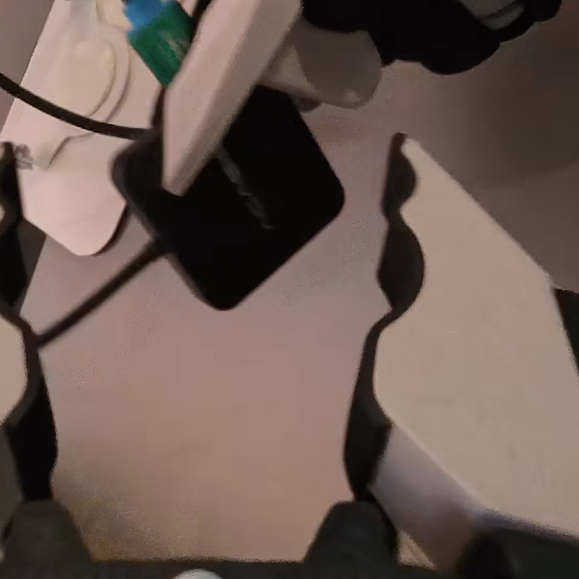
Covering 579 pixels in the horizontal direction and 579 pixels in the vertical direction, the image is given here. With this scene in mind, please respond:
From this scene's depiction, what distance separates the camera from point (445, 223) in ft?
0.347

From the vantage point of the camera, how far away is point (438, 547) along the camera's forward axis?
74mm

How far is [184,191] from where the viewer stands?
0.166m

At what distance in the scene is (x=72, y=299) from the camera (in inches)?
15.53

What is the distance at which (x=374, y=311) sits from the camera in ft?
0.972

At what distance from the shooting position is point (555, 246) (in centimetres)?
26.3

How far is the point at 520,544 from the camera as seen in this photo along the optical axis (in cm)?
6.6
